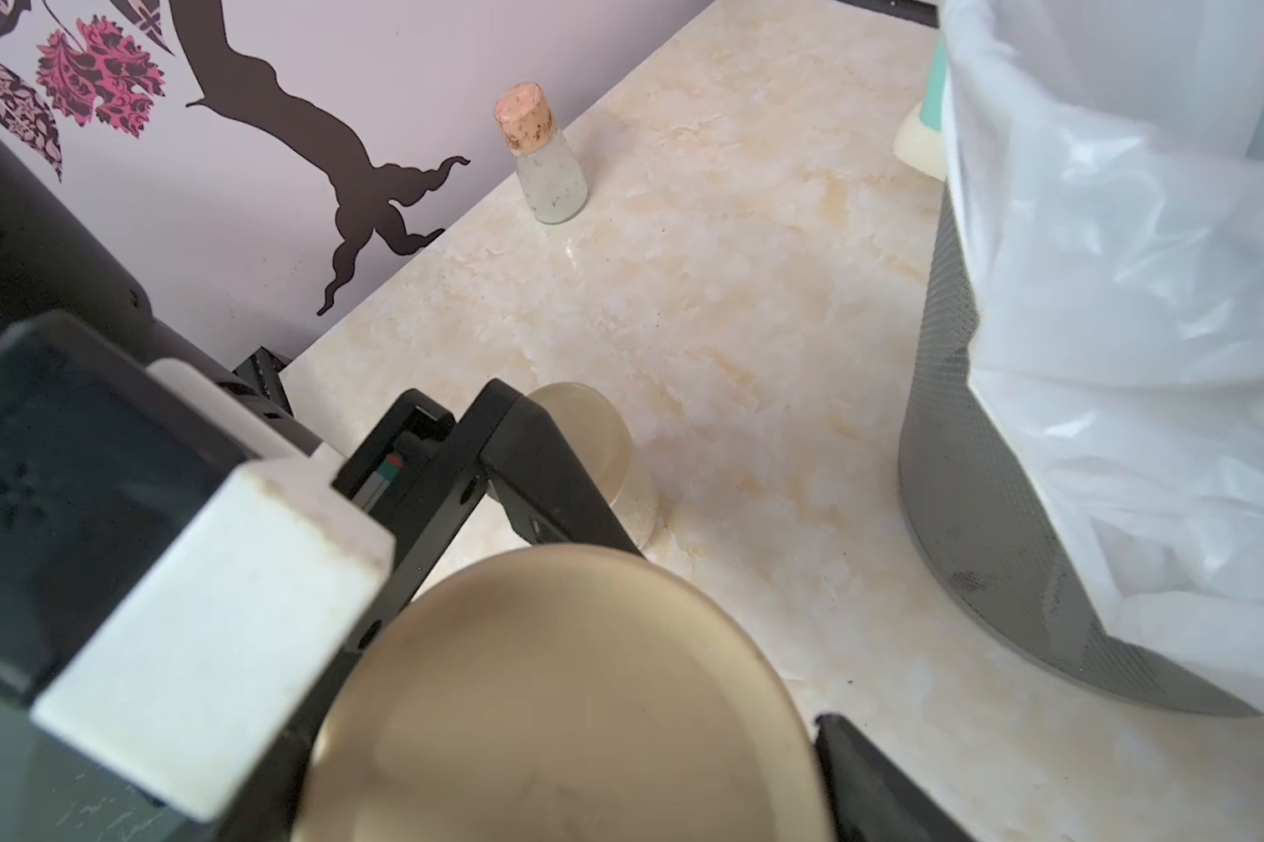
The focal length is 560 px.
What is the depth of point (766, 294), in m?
0.460
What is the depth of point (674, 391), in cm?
45.2
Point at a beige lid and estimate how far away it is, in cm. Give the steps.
Pixel: (565, 790)
Edge pixels: (314, 750), (811, 750)
Span in the image = 811 - 314 = 497 px
Real span ≈ 7.3 cm
Distance from the camera = focal length * real span / span in the image = 560 * 7.3 / 497 = 8.2 cm
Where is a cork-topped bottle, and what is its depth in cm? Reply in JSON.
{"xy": [543, 157], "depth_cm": 53.4}
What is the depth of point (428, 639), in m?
0.091
